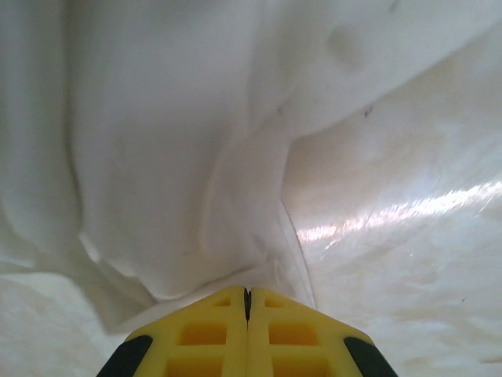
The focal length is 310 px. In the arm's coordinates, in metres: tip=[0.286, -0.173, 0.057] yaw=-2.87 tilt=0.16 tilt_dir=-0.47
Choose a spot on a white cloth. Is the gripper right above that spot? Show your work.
White cloth: at (154, 115)
Spot straight below the gripper: (259, 241)
Offset right in the picture ≈ -0.039 m
Offset up in the picture ≈ 0.051 m
Picture right, in the arm's axes = (cos(yaw), sin(yaw)) = (cos(-2.87), sin(-2.87)) = (-0.963, -0.268)
Picture up, in the arm's axes = (-sin(yaw), cos(yaw)) = (0.268, -0.963)
Move = offset right × picture right + offset up × picture up = -0.039 × (-0.963, -0.268) + 0.051 × (0.268, -0.963) = (0.051, -0.039) m
Target = tip + move = (0.286, -0.173) + (0.051, -0.039) = (0.337, -0.212) m
Distance to move = √(0.051² + (-0.039)²) = 0.064 m
Lined up (within 0.02 m)? 0.064 ≥ 0.02, so no
